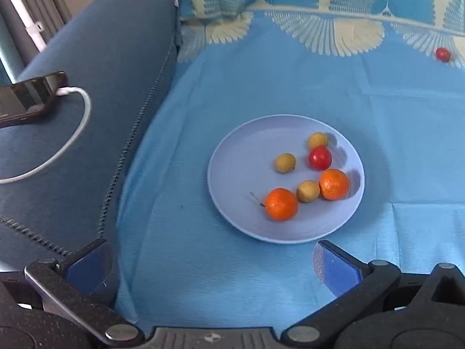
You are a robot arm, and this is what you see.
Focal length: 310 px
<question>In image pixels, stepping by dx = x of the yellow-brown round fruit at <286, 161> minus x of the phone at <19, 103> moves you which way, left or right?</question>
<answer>right</answer>
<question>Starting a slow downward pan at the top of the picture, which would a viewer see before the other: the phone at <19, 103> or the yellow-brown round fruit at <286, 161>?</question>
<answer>the phone</answer>
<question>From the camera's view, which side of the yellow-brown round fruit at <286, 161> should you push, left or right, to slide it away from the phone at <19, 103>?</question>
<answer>left</answer>
